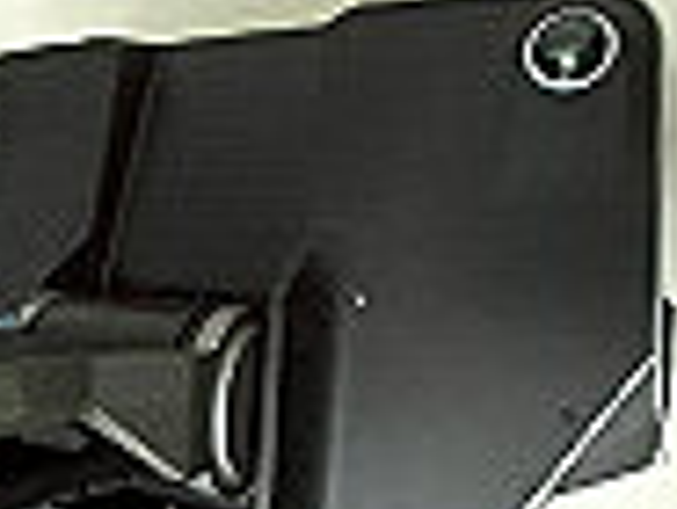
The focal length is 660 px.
[request] Is the point at (586, 367) in excess of 64 centimetres from the lens? True or false?
[reply] False
[request] So how far away from us is the point at (491, 141) in this picture?
[reply] Approximately 44.5 centimetres
[request] What's the distance to the point at (40, 199) from the camera position?
[reply] Approximately 56.4 centimetres
[request] Find the distance between the point at (360, 396) and the camera.
[reply] Approximately 43.4 centimetres
[request] Identify the one closer to the camera: the point at (651, 236) or the point at (61, 250).
[reply] The point at (651, 236)
[request] So how far is the point at (586, 367) from the point at (360, 396)?
[reply] Approximately 13.8 centimetres
[request] Any idea how far the point at (40, 199) is from the point at (542, 439)?
[reply] Approximately 44.7 centimetres
[request] Give me the range from the camera to the point at (542, 439).
[reply] Approximately 40.4 centimetres
